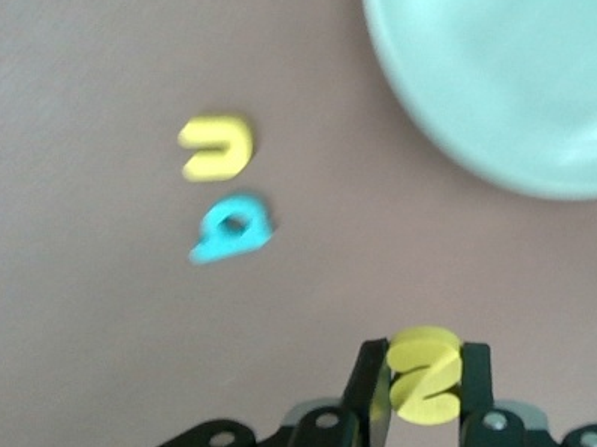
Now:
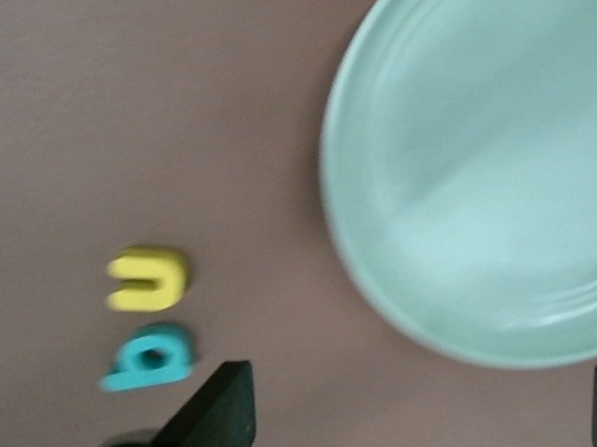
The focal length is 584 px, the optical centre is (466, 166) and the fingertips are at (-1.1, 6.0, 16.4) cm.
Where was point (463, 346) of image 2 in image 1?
[528, 175]
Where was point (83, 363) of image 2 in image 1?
[171, 240]
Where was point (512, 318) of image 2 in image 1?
[573, 149]
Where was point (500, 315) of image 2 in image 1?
[560, 147]
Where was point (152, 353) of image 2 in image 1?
[232, 220]
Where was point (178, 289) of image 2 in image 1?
[246, 151]
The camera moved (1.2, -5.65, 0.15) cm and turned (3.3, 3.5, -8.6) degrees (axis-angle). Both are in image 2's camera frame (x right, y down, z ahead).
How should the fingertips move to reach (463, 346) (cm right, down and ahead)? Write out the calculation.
Match in image 1: (528, 175)
Lens distortion: small
With the camera's turn undone = (528, 175) rotated by (-3.3, -3.5, 8.6) degrees = (488, 215)
Parallax in y = 215 - 346 = -131 px
Pixels from centre = 215 - 166 = 49 px
Depth = (focal length · move down - pixels from centre · move ahead) / parallax = (584 · (-5.65) - 49 · 0.15) / (-131) = (-3299.6 - 7.35) / (-131) = -3306.95 / (-131) = 25.2 cm
Right of the camera = (x - centre x) · depth / focal length = (463 - 466) · 25.2 / 584 = -0.1 cm
Down from the camera = (y - centre y) · depth / focal length = (346 - 166) · 25.2 / 584 = 7.8 cm
Offset = (right, down, depth) - fingertips = (-0.1, 7.8, 25.2) - (-1.1, 6.0, 16.4) = (1.0, 1.8, 8.8) cm
Between the fingers? no
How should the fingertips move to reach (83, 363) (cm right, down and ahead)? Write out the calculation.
Match in image 1: (171, 240)
Lens distortion: small
With the camera's turn undone = (171, 240) rotated by (-3.3, -3.5, 8.6) degrees = (112, 228)
Parallax in y = 228 - 363 = -135 px
Pixels from centre = 228 - 166 = 62 px
Depth = (focal length · move down - pixels from centre · move ahead) / parallax = (584 · (-5.65) - 62 · 0.15) / (-135) = (-3299.6 - 9.3) / (-135) = -3308.9 / (-135) = 24.5 cm
Right of the camera ≈ -16.3 cm
Down from the camera ≈ 8.4 cm
Offset = (right, down, depth) - fingertips = (-16.3, 8.4, 24.5) - (-1.1, 6.0, 16.4) = (-15.2, 2.4, 8.1) cm
Between the fingers? no
